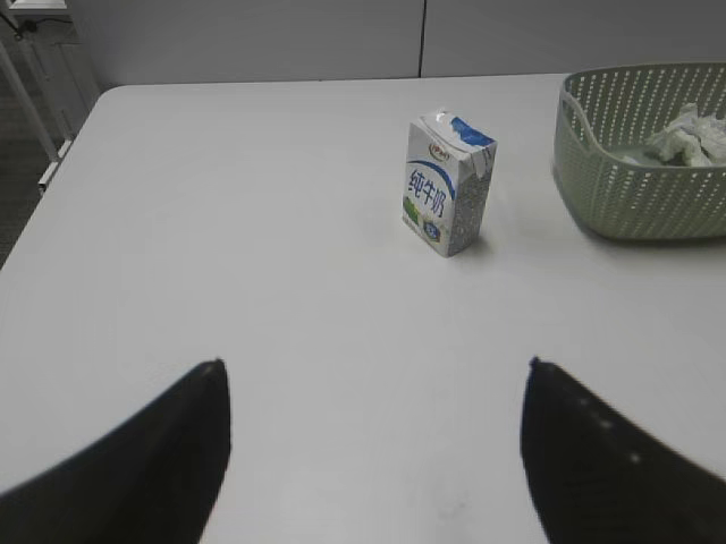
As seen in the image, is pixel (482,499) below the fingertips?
Yes.
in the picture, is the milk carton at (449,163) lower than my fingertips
No.
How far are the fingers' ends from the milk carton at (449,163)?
13.2 inches away.
